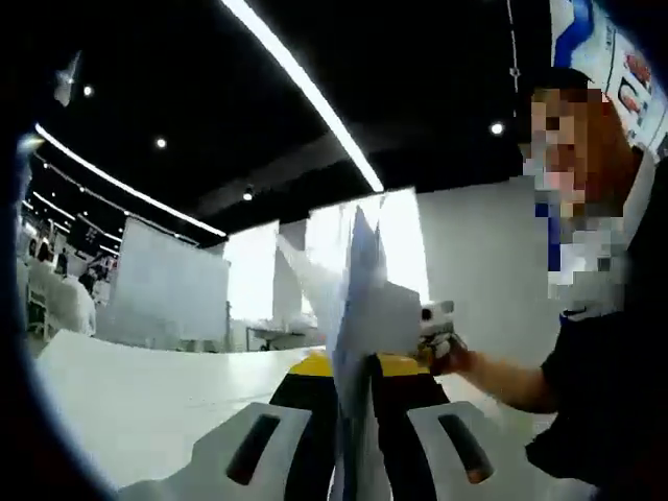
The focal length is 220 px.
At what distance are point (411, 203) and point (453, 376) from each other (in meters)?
2.61

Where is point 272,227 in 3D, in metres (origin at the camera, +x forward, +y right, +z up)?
(3.885, -1.479, 0.459)

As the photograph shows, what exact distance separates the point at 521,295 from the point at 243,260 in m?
4.64

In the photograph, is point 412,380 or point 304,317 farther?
point 304,317

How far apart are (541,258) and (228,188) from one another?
4.70 metres

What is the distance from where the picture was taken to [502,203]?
2438mm

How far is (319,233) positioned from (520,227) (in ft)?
9.56

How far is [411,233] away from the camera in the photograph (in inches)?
110.39

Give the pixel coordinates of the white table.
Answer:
(136, 397)

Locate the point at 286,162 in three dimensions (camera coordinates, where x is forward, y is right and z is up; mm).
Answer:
(2687, -887, 1197)

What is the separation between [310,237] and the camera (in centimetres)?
342.7

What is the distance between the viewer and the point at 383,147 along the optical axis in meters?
2.48

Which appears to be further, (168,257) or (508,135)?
(508,135)

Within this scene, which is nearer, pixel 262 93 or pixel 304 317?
pixel 262 93

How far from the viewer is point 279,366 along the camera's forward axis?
0.83 metres

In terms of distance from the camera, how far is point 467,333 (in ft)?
7.20

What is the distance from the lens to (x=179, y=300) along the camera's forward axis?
1.00m

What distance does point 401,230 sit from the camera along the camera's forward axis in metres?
2.87
